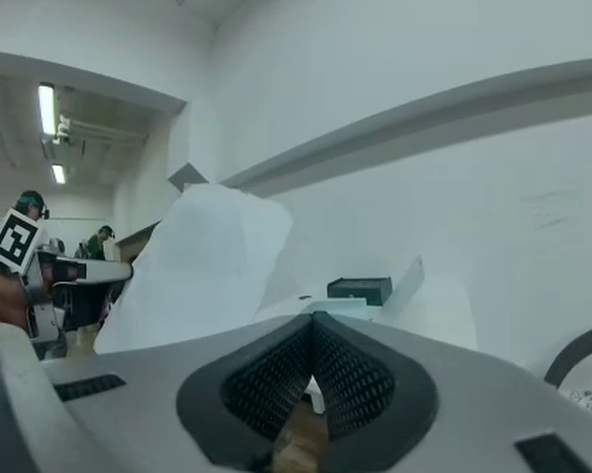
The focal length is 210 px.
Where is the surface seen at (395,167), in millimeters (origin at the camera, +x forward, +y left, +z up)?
(808, -418, 283)

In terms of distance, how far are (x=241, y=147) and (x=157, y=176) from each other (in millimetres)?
1719

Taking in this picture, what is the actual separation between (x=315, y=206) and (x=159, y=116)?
2746mm

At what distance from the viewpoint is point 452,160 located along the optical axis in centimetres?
66.3

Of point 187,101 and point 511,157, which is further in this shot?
point 187,101

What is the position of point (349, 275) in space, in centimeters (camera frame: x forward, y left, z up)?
(98.9, -24.7, -18.6)

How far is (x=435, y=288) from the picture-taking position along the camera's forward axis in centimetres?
74.9

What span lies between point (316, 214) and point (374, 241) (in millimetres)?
328

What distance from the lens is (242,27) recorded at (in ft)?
3.902

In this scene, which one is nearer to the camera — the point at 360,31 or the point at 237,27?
the point at 360,31

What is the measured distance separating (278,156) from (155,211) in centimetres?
205.5

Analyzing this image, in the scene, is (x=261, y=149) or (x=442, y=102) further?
(x=261, y=149)

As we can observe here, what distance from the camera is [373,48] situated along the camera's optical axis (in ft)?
2.129

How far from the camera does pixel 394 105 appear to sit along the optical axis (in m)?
0.638

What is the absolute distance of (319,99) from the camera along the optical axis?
833 mm

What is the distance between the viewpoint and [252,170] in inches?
47.45

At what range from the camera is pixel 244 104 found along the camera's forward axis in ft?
3.820

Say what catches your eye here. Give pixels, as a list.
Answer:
- paper (190, 272)
